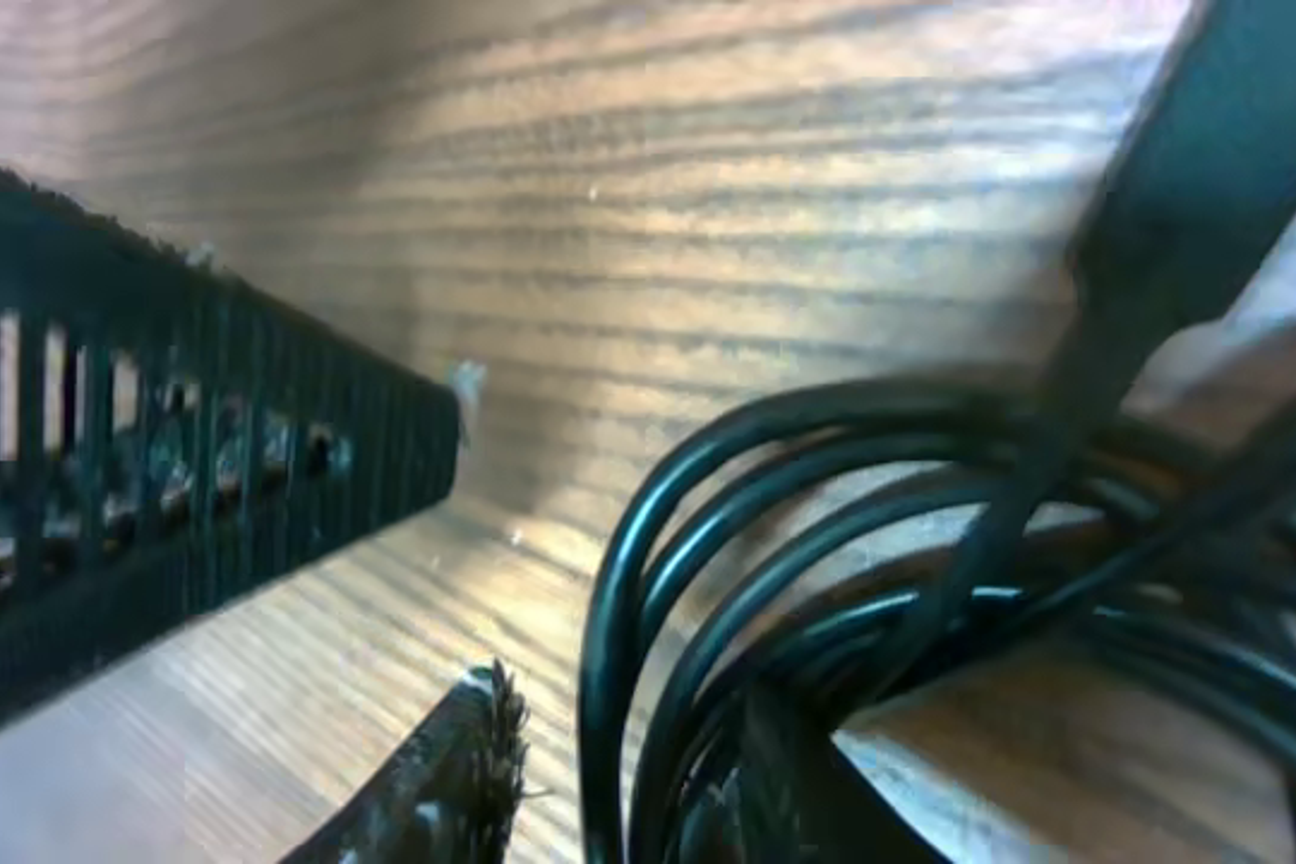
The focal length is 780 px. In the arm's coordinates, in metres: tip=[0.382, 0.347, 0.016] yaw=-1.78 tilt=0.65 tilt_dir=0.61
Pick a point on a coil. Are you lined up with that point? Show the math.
Coil: at (886, 577)
Where the gripper would land if lowered vertically: (693, 677)
Error right in the picture ≈ 0.024 m
Error up in the picture ≈ 0.015 m
Picture right, in the arm's axes = (cos(yaw), sin(yaw)) = (cos(-1.78), sin(-1.78)) = (-0.208, -0.978)
Picture up, in the arm's axes = (-sin(yaw), cos(yaw)) = (0.978, -0.208)
Move = error right × picture right + error up × picture up = 0.024 × (-0.208, -0.978) + 0.015 × (0.978, -0.208) = (0.010, -0.027) m
Goal = tip + move = (0.382, 0.347) + (0.010, -0.027) = (0.392, 0.320) m
Length of the move = √(0.010² + (-0.027)²) = 0.029 m
Lined up (within 0.02 m)? 0.029 ≥ 0.02, so no
